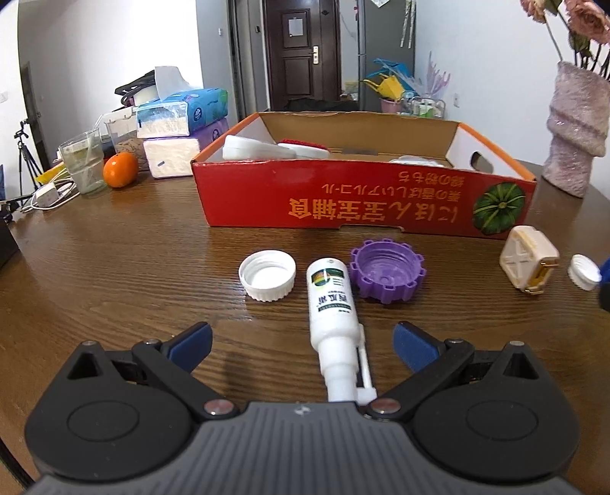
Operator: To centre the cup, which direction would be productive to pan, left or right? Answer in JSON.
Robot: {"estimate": "left"}
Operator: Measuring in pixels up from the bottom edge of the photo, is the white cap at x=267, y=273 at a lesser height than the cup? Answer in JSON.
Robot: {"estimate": "yes"}
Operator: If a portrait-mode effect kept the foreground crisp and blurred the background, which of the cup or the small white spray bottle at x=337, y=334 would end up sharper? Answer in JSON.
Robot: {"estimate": "the small white spray bottle"}
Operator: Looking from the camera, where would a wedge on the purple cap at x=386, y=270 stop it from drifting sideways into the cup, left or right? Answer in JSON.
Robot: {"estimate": "left"}
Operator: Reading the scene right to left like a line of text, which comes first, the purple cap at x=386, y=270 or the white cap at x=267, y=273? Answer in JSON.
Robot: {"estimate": "the purple cap"}
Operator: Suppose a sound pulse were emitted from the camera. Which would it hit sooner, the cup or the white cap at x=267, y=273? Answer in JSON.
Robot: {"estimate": "the white cap"}
